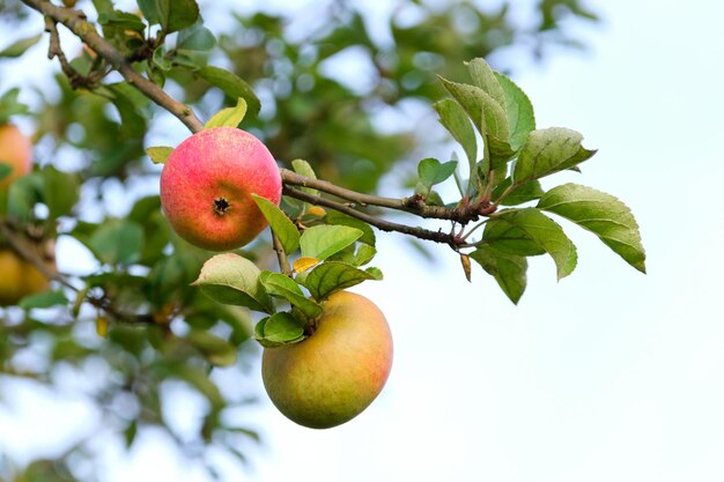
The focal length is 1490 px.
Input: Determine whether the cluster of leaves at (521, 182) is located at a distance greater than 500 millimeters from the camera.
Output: Yes
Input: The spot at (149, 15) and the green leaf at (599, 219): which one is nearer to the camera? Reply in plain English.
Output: Of the spot at (149, 15) and the green leaf at (599, 219), nearest the camera position is the green leaf at (599, 219).
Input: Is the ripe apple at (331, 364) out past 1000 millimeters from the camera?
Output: No
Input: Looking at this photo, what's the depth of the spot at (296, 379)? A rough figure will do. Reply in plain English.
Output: Seen from the camera, the spot at (296, 379) lies at a depth of 766 millimeters.
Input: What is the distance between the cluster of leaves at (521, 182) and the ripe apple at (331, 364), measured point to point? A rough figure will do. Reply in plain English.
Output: The ripe apple at (331, 364) lies at a distance from the cluster of leaves at (521, 182) of about 142 millimeters.
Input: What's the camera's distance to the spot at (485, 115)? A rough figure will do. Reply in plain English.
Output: From where the picture was taken, the spot at (485, 115) is about 767 millimeters away.
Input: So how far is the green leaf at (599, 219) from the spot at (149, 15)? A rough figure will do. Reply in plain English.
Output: Going straight from the green leaf at (599, 219) to the spot at (149, 15) covers 317 millimeters.
